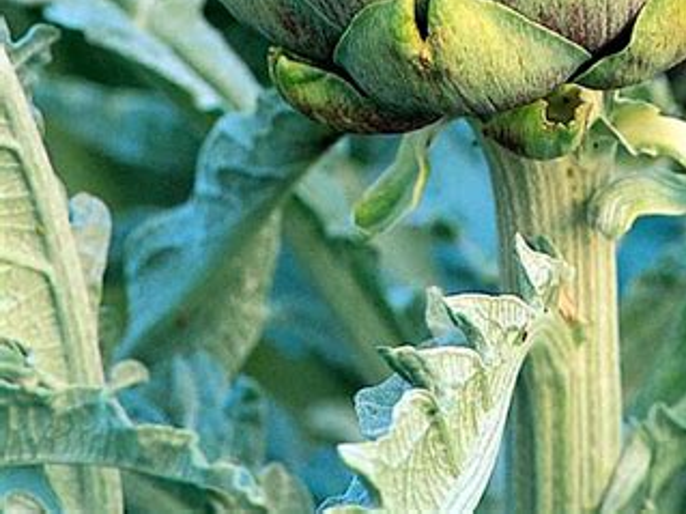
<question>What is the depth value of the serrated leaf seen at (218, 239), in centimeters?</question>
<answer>68.1 centimetres.</answer>
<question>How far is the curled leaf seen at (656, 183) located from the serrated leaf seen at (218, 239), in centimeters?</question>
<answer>10.8 centimetres.</answer>
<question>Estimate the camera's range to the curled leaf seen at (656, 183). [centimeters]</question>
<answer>61.0 centimetres.</answer>
